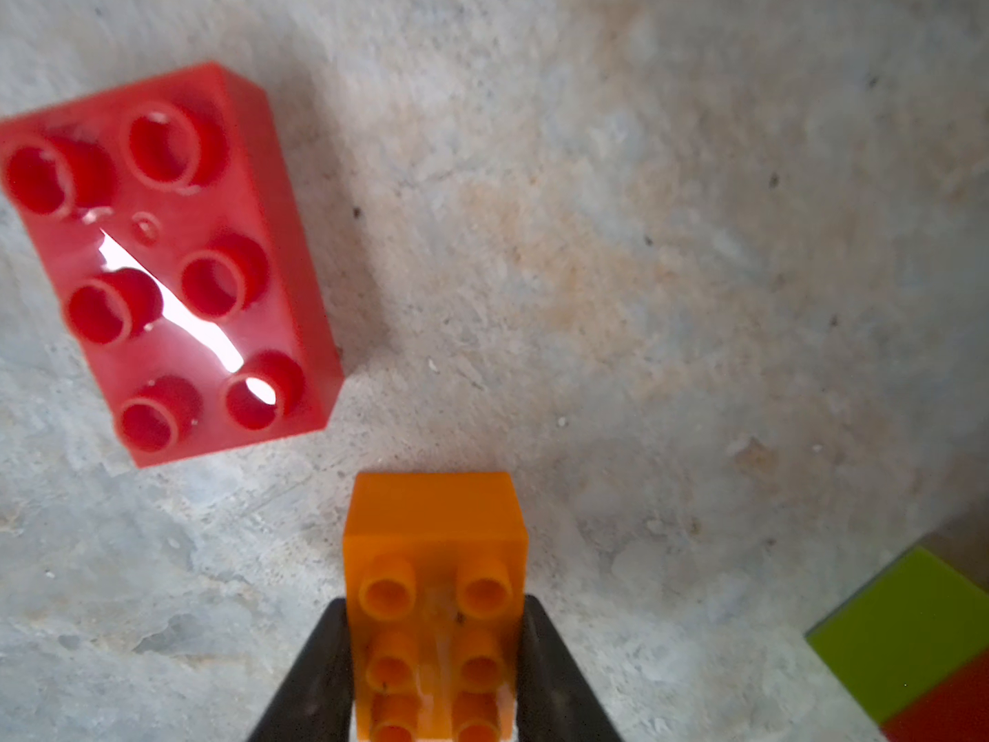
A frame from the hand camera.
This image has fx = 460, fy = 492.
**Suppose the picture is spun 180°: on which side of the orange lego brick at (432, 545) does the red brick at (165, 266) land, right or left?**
right

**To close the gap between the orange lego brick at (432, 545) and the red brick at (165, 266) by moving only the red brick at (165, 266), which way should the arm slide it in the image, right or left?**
right

